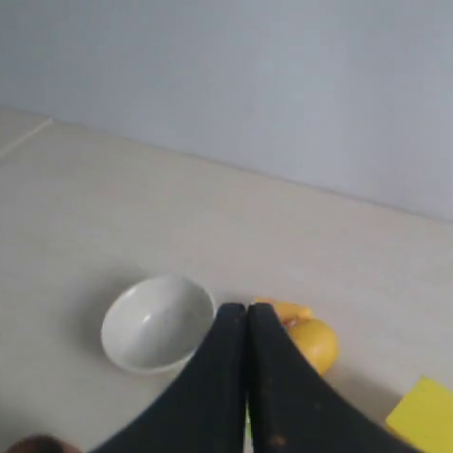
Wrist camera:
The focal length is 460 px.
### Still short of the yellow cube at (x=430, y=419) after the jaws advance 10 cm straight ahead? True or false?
True.

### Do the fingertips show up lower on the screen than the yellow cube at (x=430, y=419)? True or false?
False.

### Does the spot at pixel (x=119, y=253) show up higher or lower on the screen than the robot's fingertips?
Higher.

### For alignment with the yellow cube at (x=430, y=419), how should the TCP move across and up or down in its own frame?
15.7 cm to the right / 22.6 cm down.

